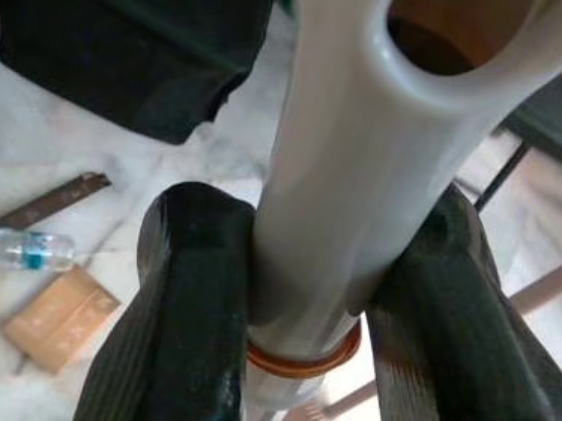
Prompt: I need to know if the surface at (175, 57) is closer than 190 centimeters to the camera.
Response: yes

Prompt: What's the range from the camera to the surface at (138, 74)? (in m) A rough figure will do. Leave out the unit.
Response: 0.90

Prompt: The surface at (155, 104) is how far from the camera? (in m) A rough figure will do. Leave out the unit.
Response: 0.95

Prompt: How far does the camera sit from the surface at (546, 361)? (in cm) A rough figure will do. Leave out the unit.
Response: 8

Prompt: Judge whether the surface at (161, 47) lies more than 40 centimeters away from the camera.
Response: yes

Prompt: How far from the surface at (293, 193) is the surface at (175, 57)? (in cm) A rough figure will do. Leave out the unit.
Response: 83

